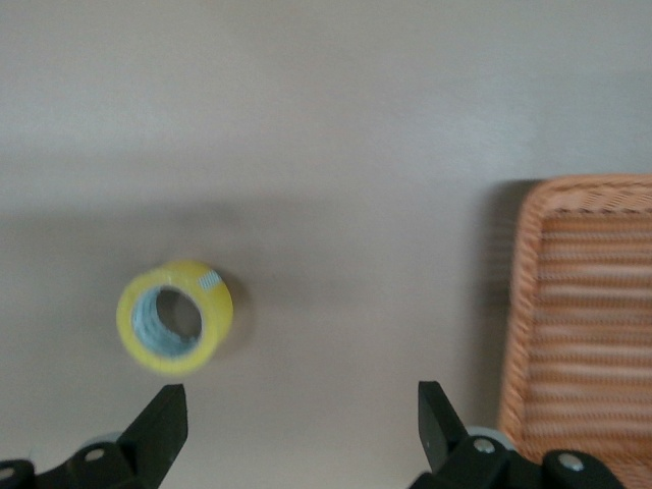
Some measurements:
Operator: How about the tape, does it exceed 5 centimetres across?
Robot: yes
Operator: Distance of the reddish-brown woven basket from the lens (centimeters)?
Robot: The distance from the camera to the reddish-brown woven basket is 40.4 centimetres.
